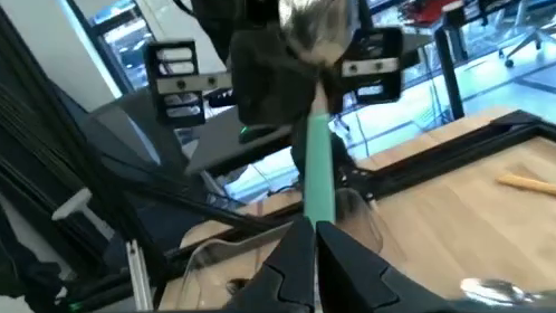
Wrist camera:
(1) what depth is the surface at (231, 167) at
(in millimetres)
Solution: The camera is 1053 millimetres from the surface at (231, 167).
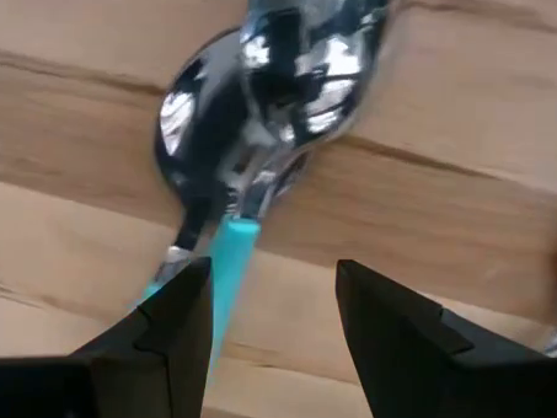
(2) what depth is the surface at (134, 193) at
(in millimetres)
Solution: The camera is 118 millimetres from the surface at (134, 193).
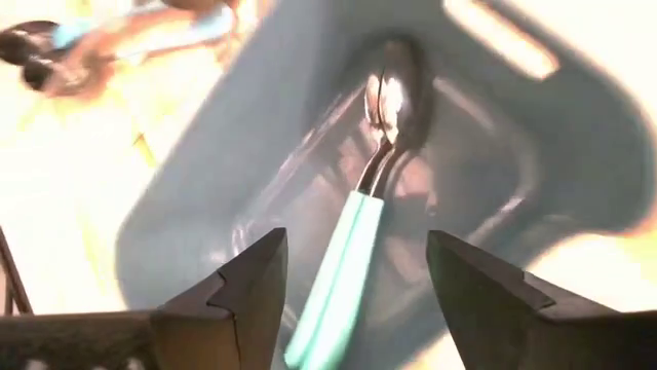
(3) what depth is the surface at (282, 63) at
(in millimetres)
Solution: The camera is 153 millimetres from the surface at (282, 63).
